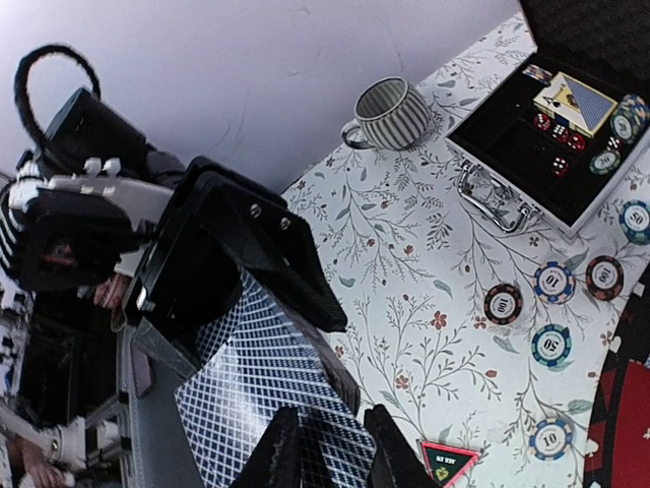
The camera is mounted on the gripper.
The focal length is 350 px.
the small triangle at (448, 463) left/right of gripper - Right.
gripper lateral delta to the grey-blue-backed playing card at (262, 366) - 2.3 centimetres to the left.
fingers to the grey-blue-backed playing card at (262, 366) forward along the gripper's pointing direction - 2.1 centimetres.
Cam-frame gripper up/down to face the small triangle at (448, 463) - Down.
